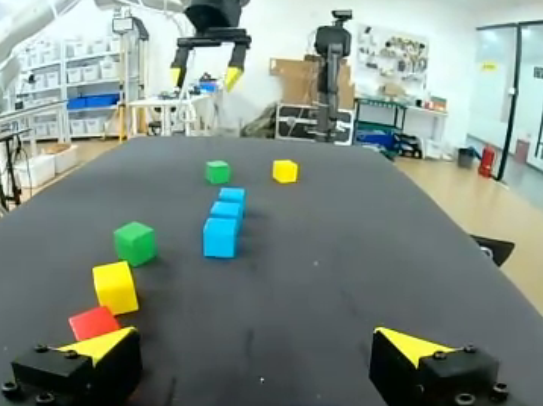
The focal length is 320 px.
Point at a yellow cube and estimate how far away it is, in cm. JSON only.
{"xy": [114, 285], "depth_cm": 22.0}
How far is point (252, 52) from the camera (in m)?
4.123
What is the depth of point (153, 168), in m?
0.569
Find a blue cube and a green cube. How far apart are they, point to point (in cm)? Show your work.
Blue cube: at (219, 231), depth ≈ 31.0 cm
Green cube: at (134, 240), depth ≈ 28.2 cm
Gap in the image plane ≈ 7.8 cm
Depth gap = 31.0 - 28.2 = 2.8 cm
Total distance = √(gap in the image plane² + depth gap²) = √(7.8² + 2.8²) = 8.3 cm
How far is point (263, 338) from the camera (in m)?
0.223
